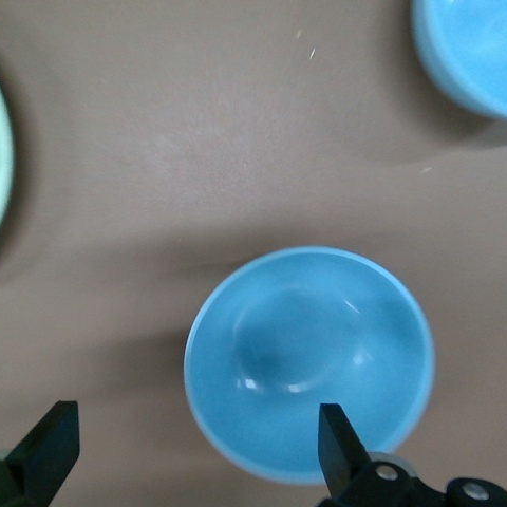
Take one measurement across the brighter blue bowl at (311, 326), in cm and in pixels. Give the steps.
True span ≈ 13.5 cm
Edge pixels: (194, 414), (421, 311)
Span in pixels = √((421 - 194)² + (414 - 311)²) = 249 px
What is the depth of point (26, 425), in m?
0.280
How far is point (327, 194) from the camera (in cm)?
26.1
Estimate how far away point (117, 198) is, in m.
0.260
